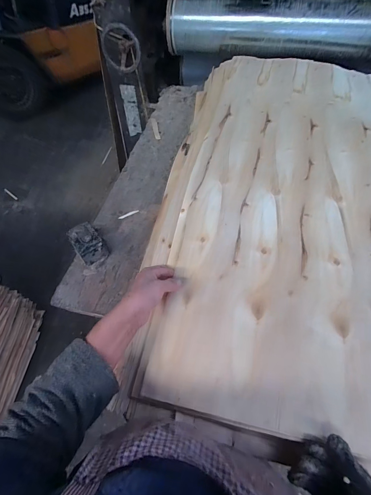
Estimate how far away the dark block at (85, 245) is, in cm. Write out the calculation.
Edges: (74, 226), (101, 263)
True span ≈ 13.0 cm
Span in pixels = √((101 − 74)² + (263 − 226)²) = 46 px
Focal length ≈ 250 px
Depth = focal length × true span / span in pixels = 250 × 13.0 / 46 = 70.7 cm
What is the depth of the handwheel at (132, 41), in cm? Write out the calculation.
Edges: (120, 22), (120, 72)
True span ≈ 20.6 cm
Span in pixels = 72 − 22 = 50 px
Depth = focal length × true span / span in pixels = 250 × 20.6 / 50 = 103.0 cm
